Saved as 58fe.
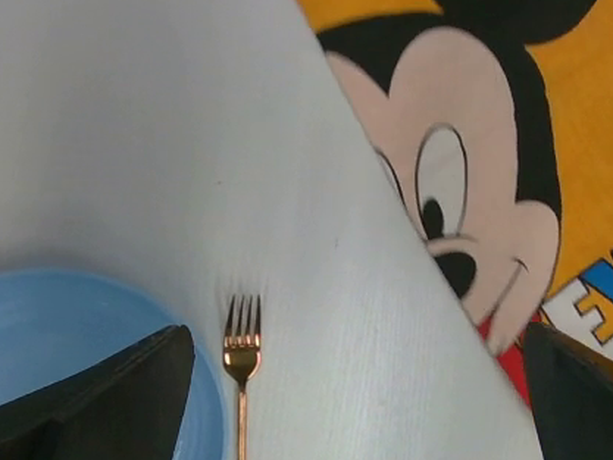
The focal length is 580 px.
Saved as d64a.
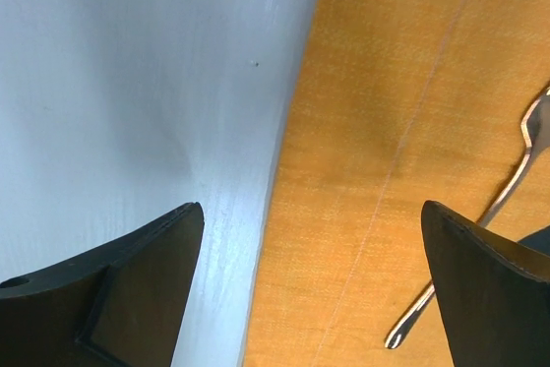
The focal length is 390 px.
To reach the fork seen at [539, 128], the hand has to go right.
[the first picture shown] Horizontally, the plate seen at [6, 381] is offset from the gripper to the left.
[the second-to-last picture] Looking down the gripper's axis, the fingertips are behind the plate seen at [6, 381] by 0.075 meters.
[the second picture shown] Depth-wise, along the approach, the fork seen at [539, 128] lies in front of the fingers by 0.029 meters.
